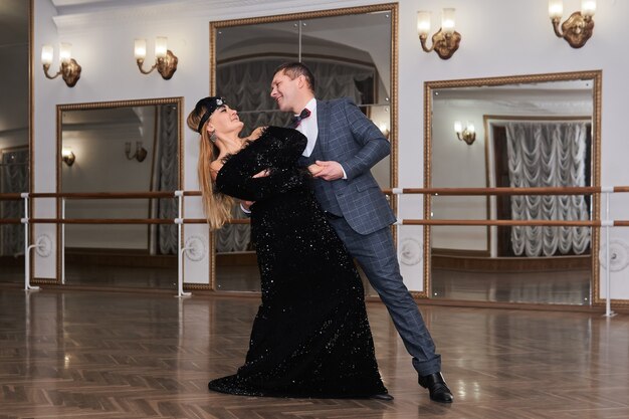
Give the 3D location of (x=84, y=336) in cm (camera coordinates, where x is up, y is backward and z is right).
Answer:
(-82, -566, -150)

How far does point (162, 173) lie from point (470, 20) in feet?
11.4

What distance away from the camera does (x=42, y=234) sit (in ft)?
31.4

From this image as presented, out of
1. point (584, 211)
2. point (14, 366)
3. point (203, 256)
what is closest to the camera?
point (14, 366)

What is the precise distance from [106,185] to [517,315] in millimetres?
4606

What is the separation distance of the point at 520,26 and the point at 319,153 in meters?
4.32

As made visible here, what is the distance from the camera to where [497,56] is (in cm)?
754

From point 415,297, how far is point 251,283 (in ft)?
5.58

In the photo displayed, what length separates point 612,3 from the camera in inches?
280

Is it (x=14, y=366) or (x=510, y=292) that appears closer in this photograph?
(x=14, y=366)

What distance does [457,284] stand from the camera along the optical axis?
770 cm

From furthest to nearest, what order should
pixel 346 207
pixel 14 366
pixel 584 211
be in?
1. pixel 584 211
2. pixel 14 366
3. pixel 346 207

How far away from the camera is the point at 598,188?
703 cm

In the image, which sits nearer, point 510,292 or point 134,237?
point 510,292

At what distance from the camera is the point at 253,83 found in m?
8.55

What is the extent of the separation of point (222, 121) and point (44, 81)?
6.50m

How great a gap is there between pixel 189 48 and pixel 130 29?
0.78 m

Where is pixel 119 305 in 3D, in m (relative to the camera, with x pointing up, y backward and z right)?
(-0.85, -7.62, -1.72)

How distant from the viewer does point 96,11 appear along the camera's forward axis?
932cm

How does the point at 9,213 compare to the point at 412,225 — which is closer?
the point at 412,225

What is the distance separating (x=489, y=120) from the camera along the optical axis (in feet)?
25.0

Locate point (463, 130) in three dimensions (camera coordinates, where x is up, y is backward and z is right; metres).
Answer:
(0.70, -7.68, 1.32)

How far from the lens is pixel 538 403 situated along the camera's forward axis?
359 cm
